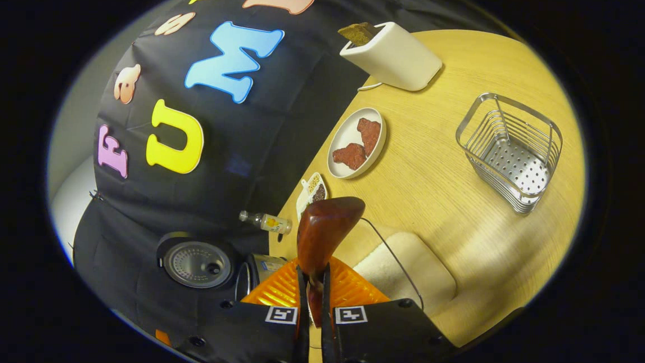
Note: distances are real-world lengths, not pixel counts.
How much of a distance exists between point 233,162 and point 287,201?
0.310 m

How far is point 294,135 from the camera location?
0.662m

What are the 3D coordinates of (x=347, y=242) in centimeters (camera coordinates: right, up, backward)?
(5.3, -14.6, -35.9)

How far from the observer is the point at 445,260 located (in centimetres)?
17.2

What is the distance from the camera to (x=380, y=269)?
0.797ft

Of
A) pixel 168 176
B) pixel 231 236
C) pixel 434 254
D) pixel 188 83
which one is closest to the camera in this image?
pixel 434 254

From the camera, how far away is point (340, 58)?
509 millimetres

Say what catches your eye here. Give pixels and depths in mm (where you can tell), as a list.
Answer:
- dark reddish-brown wooden spoon [322, 236]: 88 mm
- silver wire basket chopstick holder [510, 152]
- pale wooden table [460, 160]: 205 mm

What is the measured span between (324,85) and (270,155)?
371mm

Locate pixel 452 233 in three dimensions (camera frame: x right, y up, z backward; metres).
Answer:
(0.170, -0.076, -0.182)

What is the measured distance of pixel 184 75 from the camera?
0.425 metres

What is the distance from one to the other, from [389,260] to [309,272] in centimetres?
18.6

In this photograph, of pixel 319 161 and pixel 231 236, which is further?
pixel 231 236

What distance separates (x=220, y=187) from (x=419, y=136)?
764 mm

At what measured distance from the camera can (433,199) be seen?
0.229 meters

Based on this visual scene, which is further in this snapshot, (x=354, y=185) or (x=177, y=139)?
(x=177, y=139)

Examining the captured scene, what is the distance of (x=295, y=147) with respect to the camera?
27.23 inches

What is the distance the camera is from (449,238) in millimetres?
183
